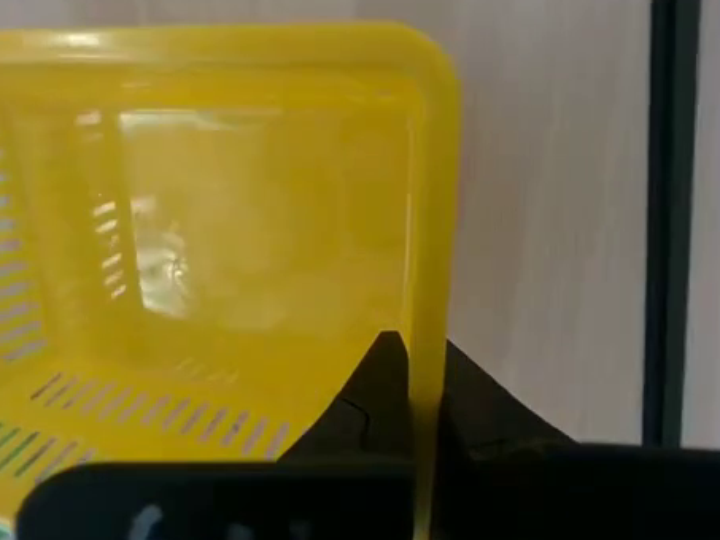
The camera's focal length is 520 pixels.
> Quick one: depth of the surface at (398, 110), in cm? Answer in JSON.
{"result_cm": 13.9}
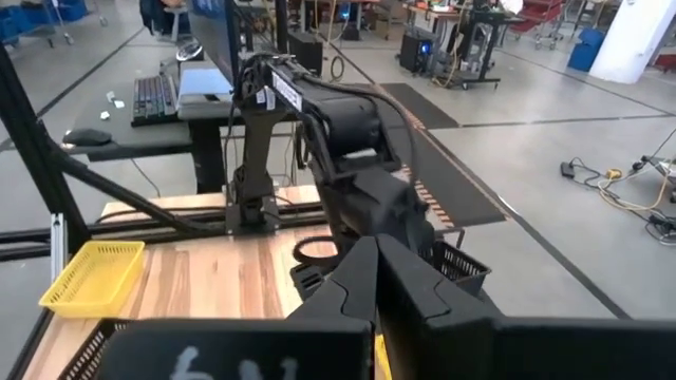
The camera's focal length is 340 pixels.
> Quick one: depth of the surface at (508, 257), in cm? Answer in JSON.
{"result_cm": 203.9}
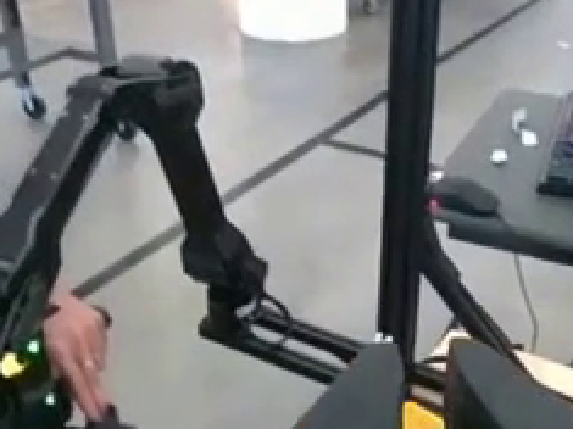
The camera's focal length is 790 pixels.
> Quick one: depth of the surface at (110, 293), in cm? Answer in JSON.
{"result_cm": 280.5}
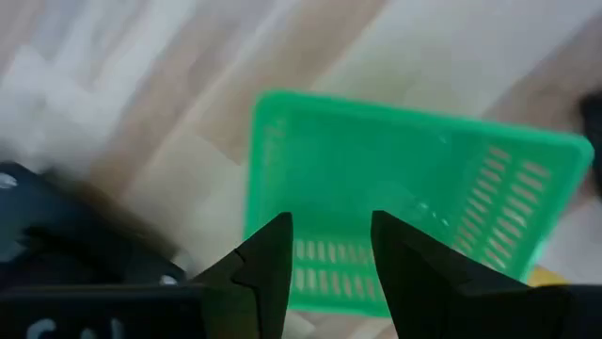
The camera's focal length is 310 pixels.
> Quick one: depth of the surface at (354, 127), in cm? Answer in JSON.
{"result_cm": 18.6}
